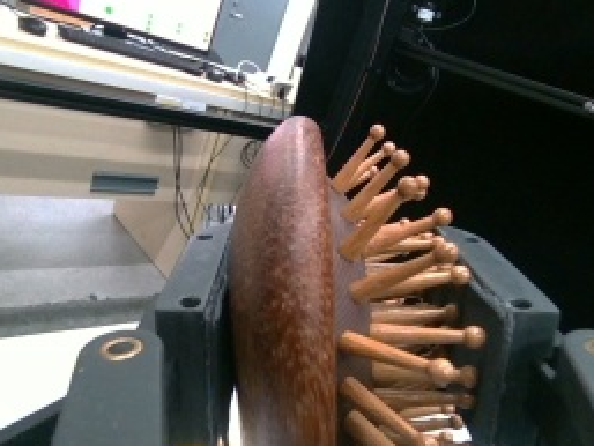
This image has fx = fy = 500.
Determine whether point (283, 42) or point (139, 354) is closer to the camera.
point (139, 354)
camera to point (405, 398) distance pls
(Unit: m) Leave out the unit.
0.08
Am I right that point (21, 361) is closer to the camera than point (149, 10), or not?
Yes.
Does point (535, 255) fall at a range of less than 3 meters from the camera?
Yes.
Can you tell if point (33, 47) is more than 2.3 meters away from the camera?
No.
